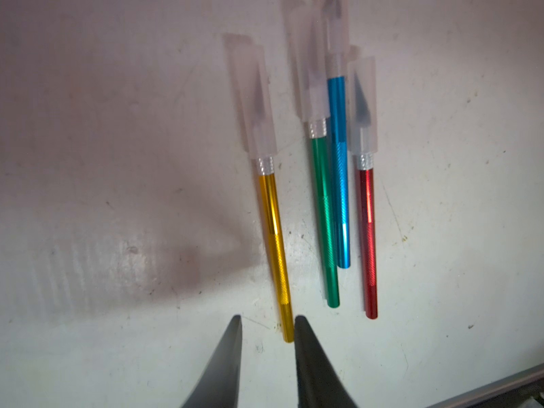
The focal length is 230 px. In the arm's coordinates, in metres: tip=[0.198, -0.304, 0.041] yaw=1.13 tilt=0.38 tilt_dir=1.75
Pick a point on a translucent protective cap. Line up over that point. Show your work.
Translucent protective cap: pixel (256, 105)
Going straight down, the gripper lands at: (250, 287)
Gap right in the picture ≈ 0.005 m
Gap up in the picture ≈ 0.085 m
Picture right, in the arm's axes = (cos(yaw), sin(yaw)) = (cos(1.13), sin(1.13)) = (0.427, 0.904)
Picture up, in the arm's axes = (-sin(yaw), cos(yaw)) = (-0.904, 0.427)
Move = gap right × picture right + gap up × picture up = 0.005 × (0.427, 0.904) + 0.085 × (-0.904, 0.427) = (-0.075, 0.041) m
New position = tip + move = (0.198, -0.304) + (-0.075, 0.041) = (0.123, -0.263) m
Length of the move = √((-0.075)² + 0.041²) = 0.085 m
Lined up to begin with (within 0.02 m)? 0.085 ≥ 0.02, so no
